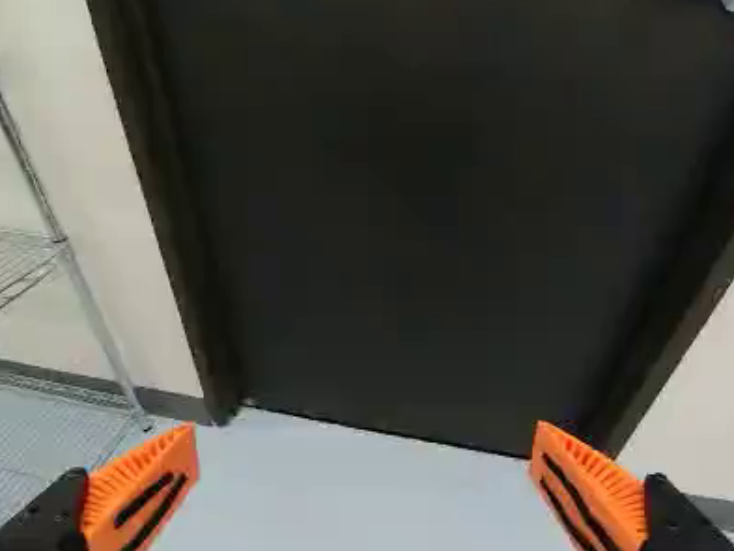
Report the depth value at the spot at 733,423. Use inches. 34.7 in.
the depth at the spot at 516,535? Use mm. 941 mm.
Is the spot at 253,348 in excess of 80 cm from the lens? Yes.
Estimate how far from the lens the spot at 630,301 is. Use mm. 855 mm.
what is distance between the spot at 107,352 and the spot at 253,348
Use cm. 33.3 cm.
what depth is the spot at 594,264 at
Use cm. 83.2 cm.
